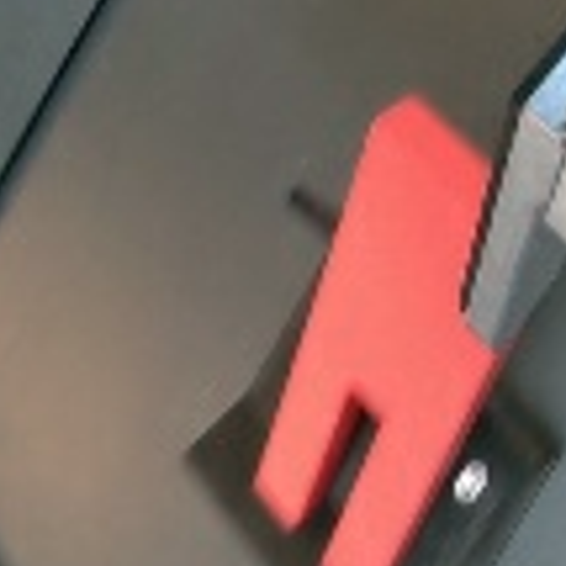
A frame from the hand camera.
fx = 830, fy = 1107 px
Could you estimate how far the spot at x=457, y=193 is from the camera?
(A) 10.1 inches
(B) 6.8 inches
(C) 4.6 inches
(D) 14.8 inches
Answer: A
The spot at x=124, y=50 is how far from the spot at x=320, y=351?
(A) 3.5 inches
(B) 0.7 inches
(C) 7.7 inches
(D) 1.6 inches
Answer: C
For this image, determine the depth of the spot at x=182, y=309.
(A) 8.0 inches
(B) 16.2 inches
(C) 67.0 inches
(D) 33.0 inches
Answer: B
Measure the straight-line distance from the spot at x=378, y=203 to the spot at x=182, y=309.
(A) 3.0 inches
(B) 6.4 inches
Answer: B
